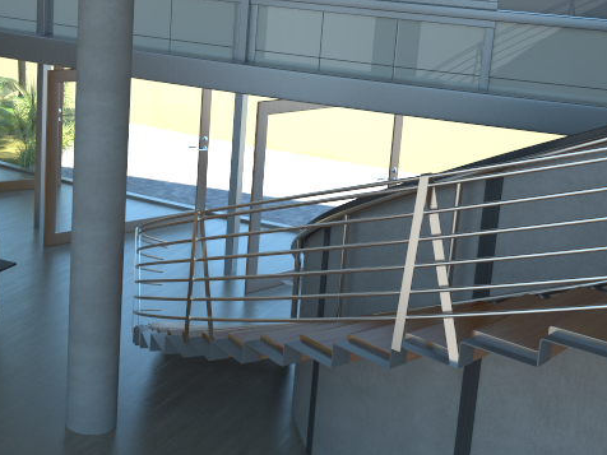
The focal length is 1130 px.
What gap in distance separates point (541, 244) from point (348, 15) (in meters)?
5.50

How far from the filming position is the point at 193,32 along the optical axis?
38.2 ft

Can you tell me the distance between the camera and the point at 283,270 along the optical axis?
1183 centimetres

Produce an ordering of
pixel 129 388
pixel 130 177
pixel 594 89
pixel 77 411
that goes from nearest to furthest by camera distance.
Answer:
1. pixel 77 411
2. pixel 129 388
3. pixel 594 89
4. pixel 130 177

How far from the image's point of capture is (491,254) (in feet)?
20.4

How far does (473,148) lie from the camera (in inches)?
769

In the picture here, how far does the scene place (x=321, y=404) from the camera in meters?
8.01

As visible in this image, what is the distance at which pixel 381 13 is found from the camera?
1085 centimetres

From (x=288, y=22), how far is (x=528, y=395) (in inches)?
235

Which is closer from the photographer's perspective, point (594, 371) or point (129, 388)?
point (594, 371)

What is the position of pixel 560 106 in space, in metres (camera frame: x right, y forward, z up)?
(2.30, 10.31, 1.09)

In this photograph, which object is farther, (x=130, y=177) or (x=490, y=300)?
(x=130, y=177)

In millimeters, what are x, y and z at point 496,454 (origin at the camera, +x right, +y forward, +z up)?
(1062, 6410, -1251)

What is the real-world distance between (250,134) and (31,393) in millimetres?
10876

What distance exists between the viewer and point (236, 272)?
1212 cm

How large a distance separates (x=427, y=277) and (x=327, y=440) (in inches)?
71.3

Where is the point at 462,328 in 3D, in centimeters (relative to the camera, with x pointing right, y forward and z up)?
(72, 528, -46)

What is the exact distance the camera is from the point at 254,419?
28.7 ft

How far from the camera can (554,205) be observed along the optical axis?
5.90 meters

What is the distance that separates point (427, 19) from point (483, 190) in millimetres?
4828

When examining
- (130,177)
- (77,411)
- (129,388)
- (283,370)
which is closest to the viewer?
(77,411)

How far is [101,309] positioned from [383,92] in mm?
3976

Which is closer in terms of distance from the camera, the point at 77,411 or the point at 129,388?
the point at 77,411
